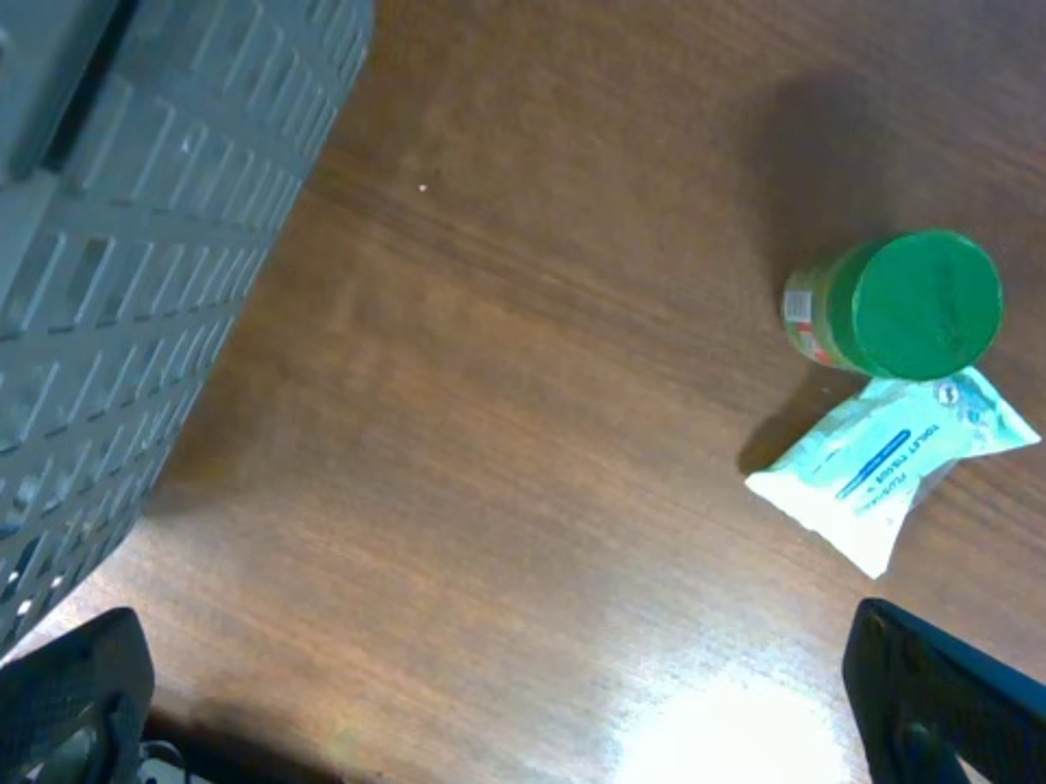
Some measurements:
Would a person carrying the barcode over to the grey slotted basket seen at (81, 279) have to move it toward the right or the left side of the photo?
Left.
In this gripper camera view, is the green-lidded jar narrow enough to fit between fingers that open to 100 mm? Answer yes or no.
Yes.
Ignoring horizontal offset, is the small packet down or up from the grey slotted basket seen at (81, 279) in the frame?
Down.
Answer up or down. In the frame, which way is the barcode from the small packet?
Up.
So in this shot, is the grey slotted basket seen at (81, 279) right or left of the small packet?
Left.
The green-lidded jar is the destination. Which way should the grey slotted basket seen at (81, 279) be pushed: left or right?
Right.
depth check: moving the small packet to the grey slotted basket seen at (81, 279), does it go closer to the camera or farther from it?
Closer.
